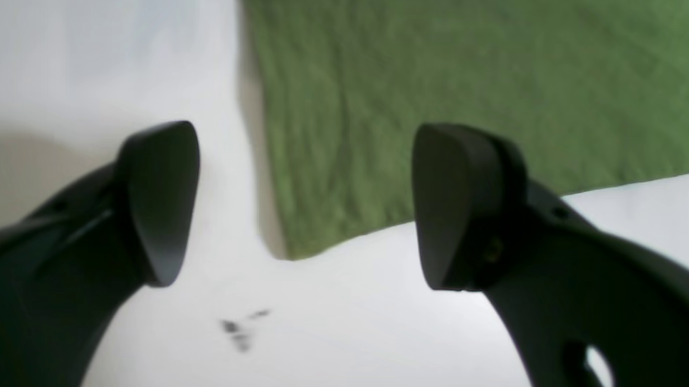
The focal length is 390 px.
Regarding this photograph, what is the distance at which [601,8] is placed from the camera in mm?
241

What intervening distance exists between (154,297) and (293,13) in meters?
0.14

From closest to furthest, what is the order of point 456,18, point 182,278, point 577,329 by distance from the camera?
point 577,329
point 182,278
point 456,18

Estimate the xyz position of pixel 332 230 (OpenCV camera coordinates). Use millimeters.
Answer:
(-5, 16, 164)

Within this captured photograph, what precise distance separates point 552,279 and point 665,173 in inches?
8.66

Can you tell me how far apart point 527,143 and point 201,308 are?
0.574ft

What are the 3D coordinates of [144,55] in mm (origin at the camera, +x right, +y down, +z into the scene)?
(-83, -57, 152)

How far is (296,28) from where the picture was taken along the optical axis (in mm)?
174

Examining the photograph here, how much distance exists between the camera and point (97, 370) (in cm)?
12.8

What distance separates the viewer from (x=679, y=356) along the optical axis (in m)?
0.06

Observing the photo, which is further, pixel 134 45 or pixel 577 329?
pixel 134 45

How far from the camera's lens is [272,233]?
0.16 m

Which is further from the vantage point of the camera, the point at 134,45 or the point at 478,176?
the point at 134,45

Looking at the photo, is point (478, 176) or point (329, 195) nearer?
point (478, 176)

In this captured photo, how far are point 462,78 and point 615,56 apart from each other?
110 millimetres

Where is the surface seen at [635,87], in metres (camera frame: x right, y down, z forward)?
(0.171, -0.063, 0.240)

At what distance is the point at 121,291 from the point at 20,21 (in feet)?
0.44

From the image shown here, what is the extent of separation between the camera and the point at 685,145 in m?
0.24

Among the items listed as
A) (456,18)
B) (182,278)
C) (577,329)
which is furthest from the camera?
(456,18)

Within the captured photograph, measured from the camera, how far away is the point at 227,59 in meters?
0.16

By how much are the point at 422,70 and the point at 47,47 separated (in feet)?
0.54

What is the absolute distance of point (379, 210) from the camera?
17.2 centimetres

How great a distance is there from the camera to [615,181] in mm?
222
